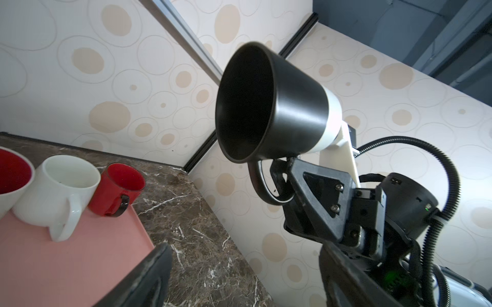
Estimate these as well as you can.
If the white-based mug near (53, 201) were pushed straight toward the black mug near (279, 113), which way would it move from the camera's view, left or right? Right
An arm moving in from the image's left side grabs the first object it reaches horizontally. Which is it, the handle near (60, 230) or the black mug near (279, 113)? The handle
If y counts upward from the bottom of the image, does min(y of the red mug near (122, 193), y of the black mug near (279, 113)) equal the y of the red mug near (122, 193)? Yes
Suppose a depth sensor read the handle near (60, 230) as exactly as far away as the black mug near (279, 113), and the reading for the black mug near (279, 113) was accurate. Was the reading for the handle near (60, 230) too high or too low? Too low
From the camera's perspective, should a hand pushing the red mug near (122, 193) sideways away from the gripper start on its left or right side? Right
